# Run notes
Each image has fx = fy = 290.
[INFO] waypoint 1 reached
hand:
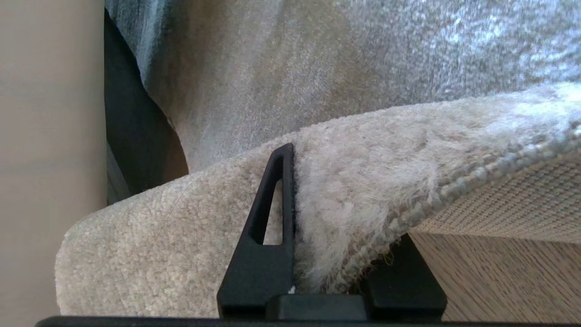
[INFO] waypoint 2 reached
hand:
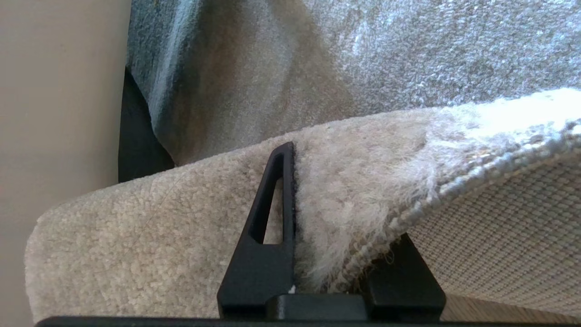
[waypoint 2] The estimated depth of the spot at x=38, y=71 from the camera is 19.7 centimetres.
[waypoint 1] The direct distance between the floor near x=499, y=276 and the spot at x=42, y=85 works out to 38.5 centimetres.
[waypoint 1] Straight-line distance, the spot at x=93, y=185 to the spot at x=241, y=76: 21.6 centimetres.
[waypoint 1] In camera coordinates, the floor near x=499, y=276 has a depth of 20.8 centimetres.
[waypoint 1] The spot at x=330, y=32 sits 26.1 centimetres from the camera.
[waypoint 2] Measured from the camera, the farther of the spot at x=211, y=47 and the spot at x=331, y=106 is the spot at x=211, y=47.
